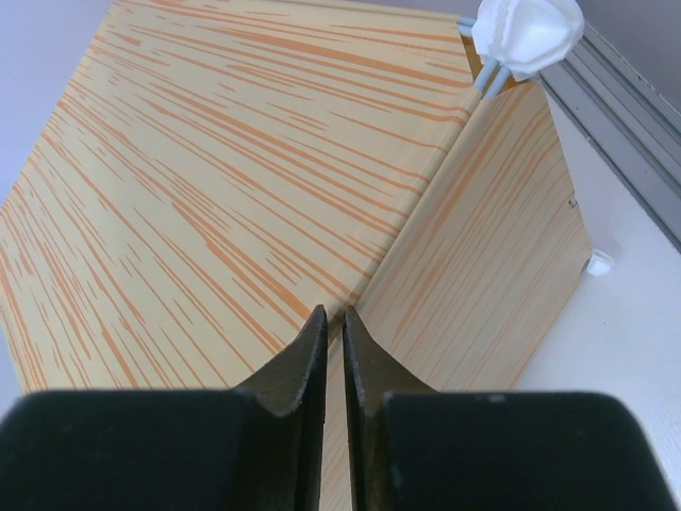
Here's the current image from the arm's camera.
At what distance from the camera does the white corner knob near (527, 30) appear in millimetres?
Maybe 133 millimeters.
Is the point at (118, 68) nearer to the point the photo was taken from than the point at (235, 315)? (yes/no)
no
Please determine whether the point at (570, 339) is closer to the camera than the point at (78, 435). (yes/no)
no
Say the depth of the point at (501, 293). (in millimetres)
Maybe 247 millimeters.
